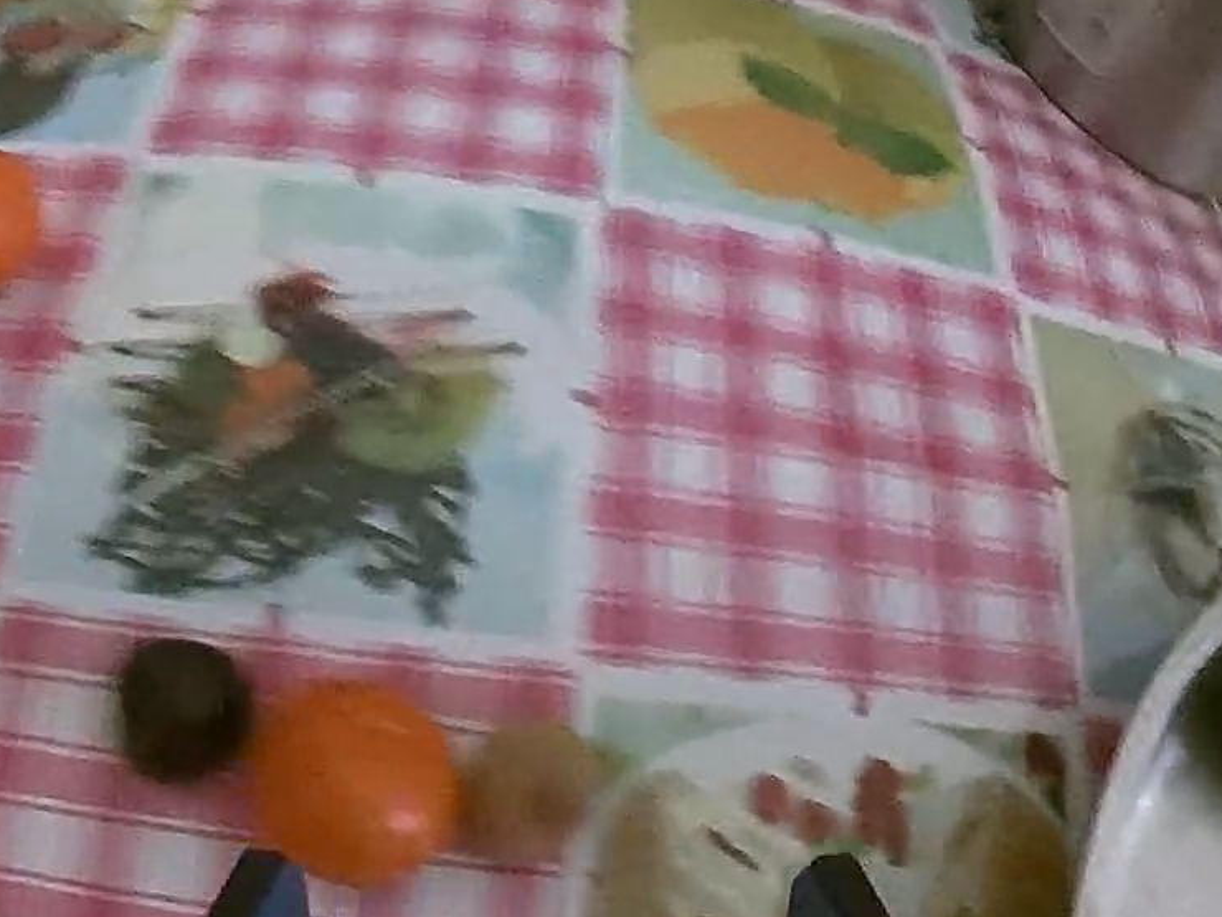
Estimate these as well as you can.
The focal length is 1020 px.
Input: To bring the dark fruit at x=184, y=706 to the middle of the view, should the image content be dragged right or left?
Output: Right.
Input: Going to the dark fruit at x=184, y=706 after the brown fruit at x=529, y=787, would the gripper head right or left?
Output: Left.
